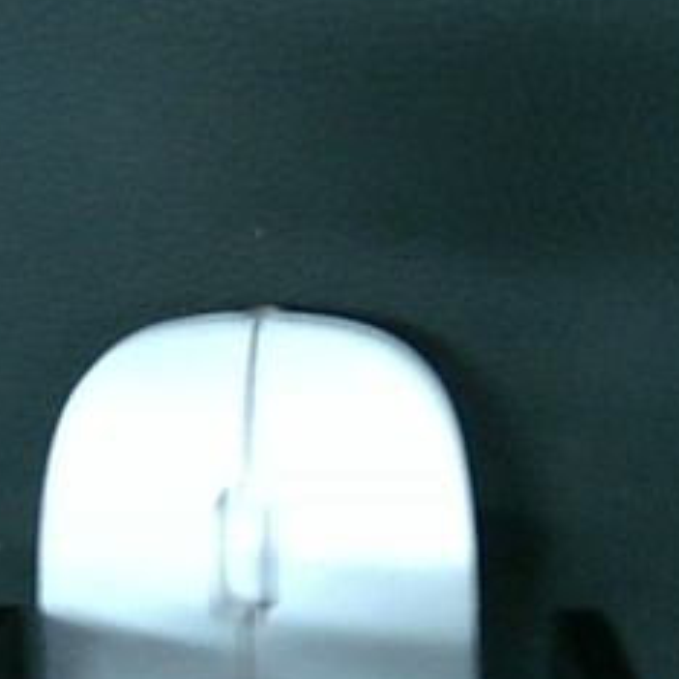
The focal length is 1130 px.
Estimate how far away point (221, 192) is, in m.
0.152
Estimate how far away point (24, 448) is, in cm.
16.3
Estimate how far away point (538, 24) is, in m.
0.143
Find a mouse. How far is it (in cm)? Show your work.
Position in the image: (253, 503)
Endpoints: (45, 634), (477, 627)
Apparent size = √((477 - 45)² + (634 - 627)²) = 432 px
True size ≈ 5.4 cm
Distance = focal length · true size / apparent size = 1130 · 5.4 / 432 = 14.1 cm
